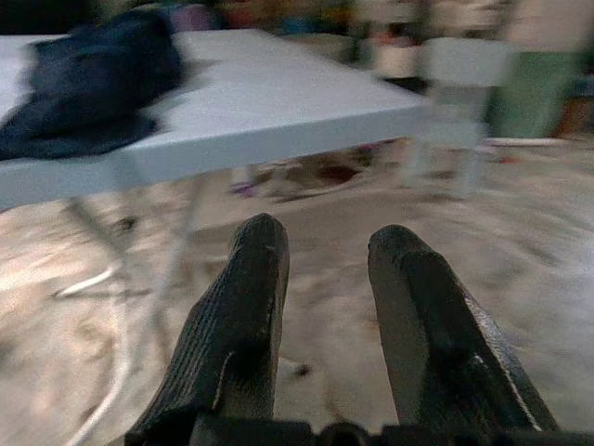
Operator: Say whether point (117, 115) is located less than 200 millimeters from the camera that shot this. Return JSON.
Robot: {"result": false}
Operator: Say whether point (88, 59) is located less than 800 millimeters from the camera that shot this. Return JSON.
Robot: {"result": true}
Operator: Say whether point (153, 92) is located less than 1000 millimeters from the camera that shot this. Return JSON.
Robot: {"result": true}
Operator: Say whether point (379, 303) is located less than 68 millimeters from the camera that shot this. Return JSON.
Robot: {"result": false}
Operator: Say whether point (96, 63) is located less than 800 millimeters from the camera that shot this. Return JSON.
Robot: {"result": true}
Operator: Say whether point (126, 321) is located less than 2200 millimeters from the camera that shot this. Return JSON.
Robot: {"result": true}
